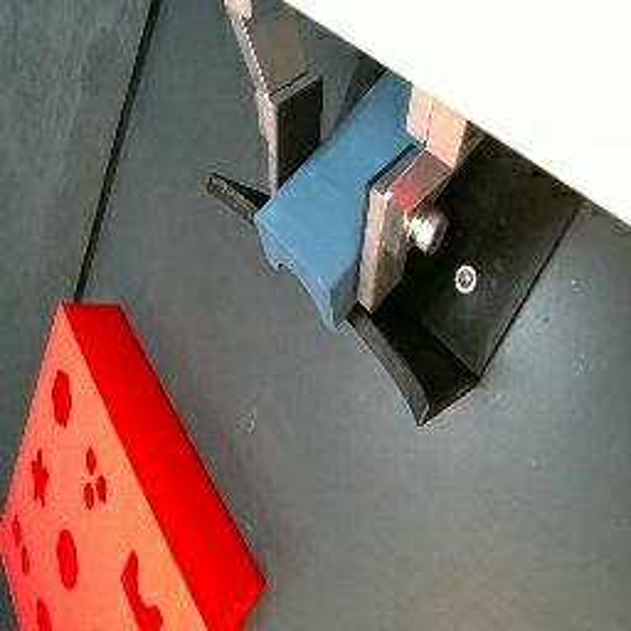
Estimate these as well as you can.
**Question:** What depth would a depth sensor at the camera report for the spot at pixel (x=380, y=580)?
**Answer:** It's roughly 206mm from the lens.

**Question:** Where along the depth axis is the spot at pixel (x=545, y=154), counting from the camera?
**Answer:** Looks like 66mm.

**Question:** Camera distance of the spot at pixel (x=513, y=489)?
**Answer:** Looks like 170mm.

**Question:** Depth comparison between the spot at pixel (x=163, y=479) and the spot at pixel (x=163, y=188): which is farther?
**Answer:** The spot at pixel (x=163, y=188) is the farther one.

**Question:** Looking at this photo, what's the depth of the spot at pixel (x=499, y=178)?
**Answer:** I'd say 167mm.

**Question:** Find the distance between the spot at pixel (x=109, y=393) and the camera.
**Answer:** 281mm from the camera.

